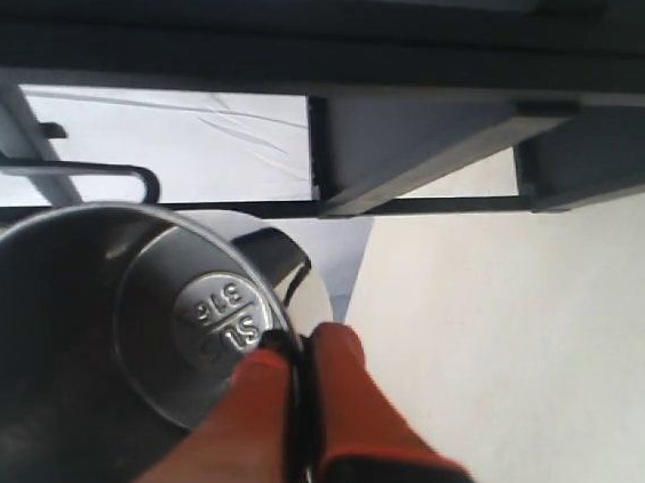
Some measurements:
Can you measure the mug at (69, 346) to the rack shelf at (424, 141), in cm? 14.1
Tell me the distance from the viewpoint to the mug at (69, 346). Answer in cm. 15.2
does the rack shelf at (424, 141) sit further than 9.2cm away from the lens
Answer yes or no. Yes.
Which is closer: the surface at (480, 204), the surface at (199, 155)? surface at (480, 204)
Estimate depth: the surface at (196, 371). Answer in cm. 16.6
